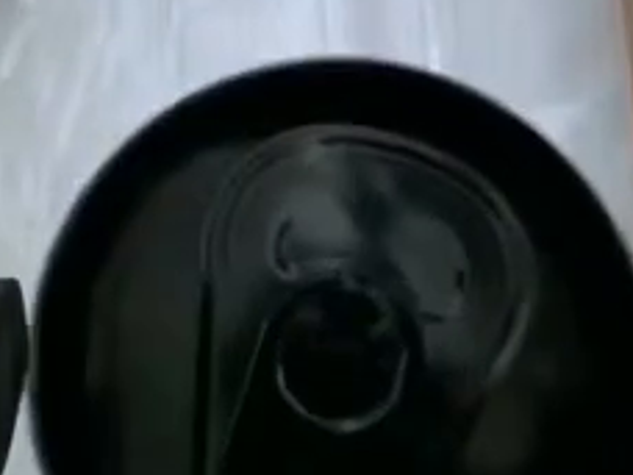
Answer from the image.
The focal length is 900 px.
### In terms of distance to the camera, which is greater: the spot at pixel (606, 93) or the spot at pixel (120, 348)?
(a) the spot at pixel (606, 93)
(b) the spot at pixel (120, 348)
(a)

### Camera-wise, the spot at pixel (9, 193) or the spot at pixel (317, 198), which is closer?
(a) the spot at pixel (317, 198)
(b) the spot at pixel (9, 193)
(a)

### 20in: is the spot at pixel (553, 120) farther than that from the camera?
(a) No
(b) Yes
(a)

